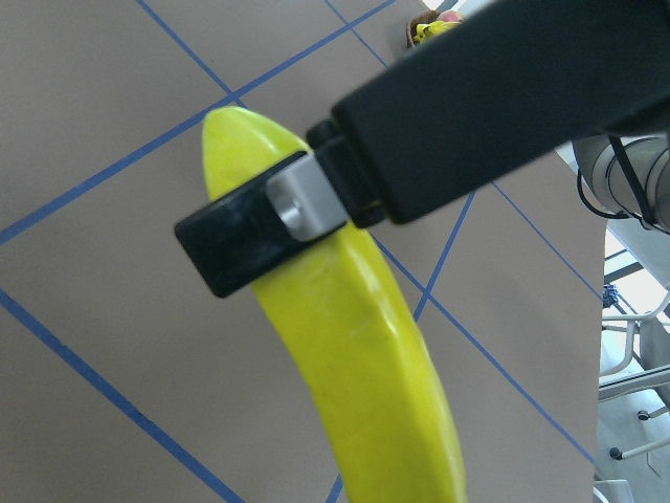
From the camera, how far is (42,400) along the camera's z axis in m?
0.389

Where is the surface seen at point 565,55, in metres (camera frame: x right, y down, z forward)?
(0.046, -0.040, 0.097)

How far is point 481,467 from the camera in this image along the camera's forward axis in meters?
0.640

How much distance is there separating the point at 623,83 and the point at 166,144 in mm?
550

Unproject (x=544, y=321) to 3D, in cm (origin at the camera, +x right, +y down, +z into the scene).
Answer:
(38.9, 12.5, 90.0)

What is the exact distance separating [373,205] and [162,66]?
1.980 ft

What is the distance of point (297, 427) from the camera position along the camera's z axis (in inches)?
20.11

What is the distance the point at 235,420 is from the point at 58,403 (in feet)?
0.511

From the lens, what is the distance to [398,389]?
5.03 inches

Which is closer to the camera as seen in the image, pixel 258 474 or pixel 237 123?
pixel 237 123

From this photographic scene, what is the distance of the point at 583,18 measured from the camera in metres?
0.095

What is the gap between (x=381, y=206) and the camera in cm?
11.4

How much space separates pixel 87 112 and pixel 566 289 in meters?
0.918

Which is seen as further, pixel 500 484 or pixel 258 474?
pixel 500 484

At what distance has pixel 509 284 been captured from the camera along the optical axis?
0.884 meters

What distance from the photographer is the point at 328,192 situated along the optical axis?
117mm

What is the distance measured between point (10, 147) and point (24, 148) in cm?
1.1

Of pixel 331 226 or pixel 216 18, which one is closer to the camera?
pixel 331 226

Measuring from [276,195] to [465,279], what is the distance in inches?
28.80

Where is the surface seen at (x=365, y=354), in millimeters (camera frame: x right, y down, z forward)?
(8, 27, 129)

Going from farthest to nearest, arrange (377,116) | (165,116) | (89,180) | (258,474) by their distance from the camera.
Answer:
(165,116), (89,180), (258,474), (377,116)

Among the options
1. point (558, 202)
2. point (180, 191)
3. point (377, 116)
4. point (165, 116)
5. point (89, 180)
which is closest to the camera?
point (377, 116)

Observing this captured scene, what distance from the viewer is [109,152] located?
52.4 centimetres
